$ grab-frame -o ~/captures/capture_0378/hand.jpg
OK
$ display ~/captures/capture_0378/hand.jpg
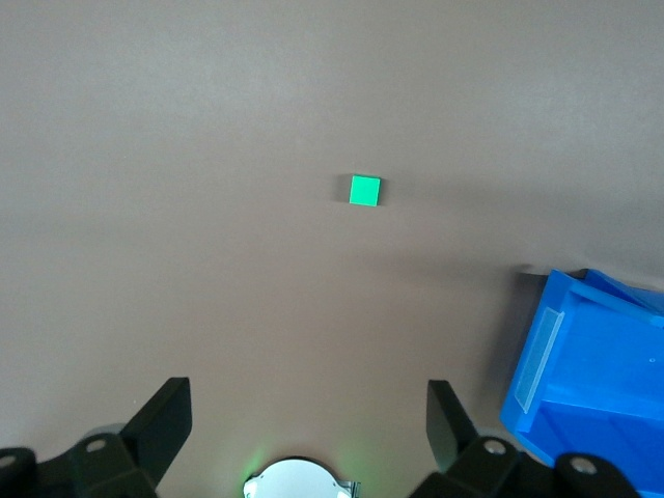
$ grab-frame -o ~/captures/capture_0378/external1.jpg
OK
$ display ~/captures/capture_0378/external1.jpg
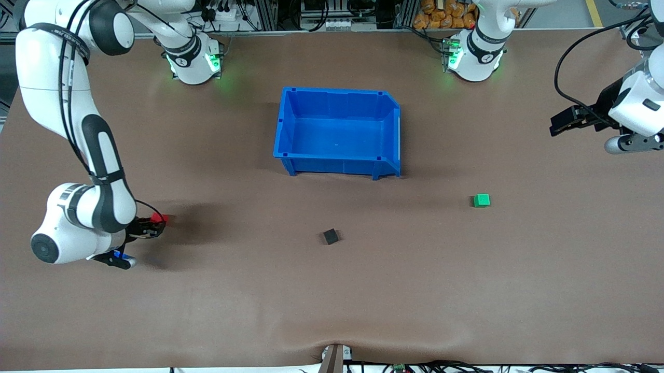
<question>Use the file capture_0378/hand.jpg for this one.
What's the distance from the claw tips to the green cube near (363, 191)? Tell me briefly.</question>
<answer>Close to 388 mm.</answer>
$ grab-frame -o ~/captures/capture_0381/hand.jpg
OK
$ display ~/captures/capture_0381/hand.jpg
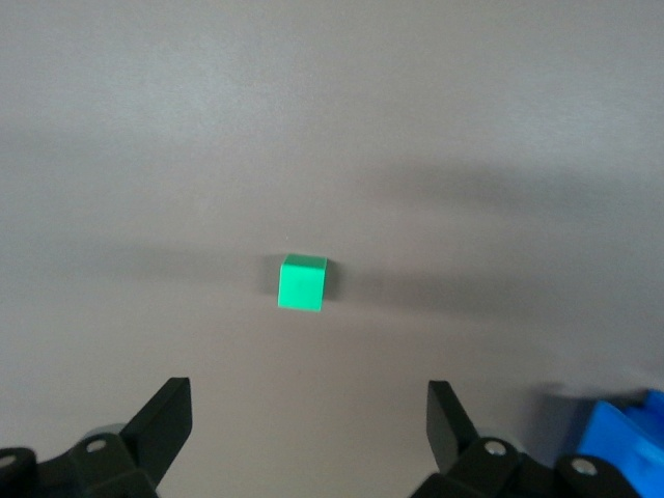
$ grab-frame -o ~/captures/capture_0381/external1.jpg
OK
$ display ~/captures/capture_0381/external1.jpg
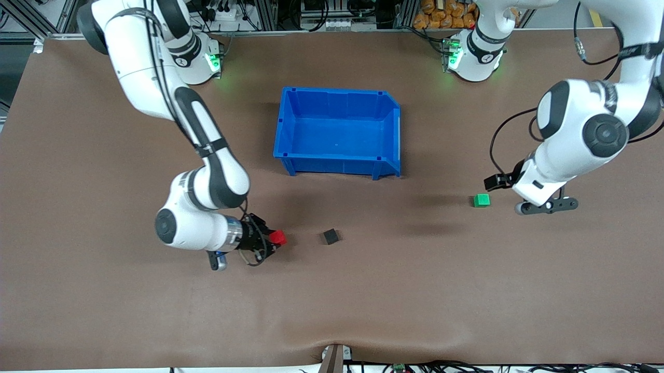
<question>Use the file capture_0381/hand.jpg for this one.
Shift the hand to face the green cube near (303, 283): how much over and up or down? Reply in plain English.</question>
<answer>15 mm to the left and 24 mm up, then it's aligned.</answer>
